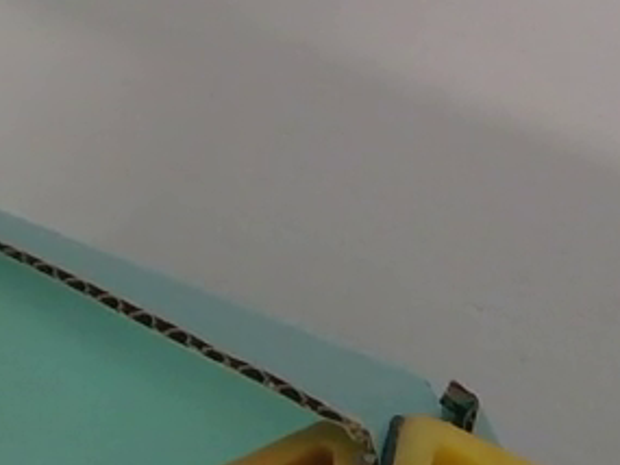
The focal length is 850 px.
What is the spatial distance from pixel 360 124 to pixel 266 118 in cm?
3.1

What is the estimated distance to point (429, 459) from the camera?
0.084 m

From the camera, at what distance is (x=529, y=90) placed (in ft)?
0.808

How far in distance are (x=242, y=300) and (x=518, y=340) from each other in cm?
7.9

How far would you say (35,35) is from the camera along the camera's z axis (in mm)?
313

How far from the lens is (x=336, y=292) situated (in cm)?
24.1

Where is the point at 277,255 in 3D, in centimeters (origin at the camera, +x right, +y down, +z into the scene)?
(-0.9, 0.6, 25.1)

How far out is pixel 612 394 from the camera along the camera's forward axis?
0.686 ft

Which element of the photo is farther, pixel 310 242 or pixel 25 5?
pixel 25 5

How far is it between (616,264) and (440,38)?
3.57 inches

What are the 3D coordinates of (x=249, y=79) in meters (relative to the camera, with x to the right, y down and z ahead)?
(-0.020, -0.050, 0.278)

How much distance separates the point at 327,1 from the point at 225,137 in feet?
0.192

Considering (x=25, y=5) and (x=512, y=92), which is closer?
(x=512, y=92)

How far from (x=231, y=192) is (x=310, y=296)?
4.4 centimetres

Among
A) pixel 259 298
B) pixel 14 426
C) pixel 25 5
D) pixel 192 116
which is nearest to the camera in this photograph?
pixel 14 426

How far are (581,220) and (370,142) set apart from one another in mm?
67

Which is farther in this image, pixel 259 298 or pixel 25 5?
pixel 25 5

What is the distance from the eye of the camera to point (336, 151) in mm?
258

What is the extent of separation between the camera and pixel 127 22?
11.91 inches

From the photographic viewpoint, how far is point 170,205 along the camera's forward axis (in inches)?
10.55

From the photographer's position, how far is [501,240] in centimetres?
23.2

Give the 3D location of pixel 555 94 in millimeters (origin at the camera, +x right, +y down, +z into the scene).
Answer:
(73, -41, 244)

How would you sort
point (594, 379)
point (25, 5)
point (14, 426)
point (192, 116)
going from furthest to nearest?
point (25, 5) > point (192, 116) > point (594, 379) > point (14, 426)
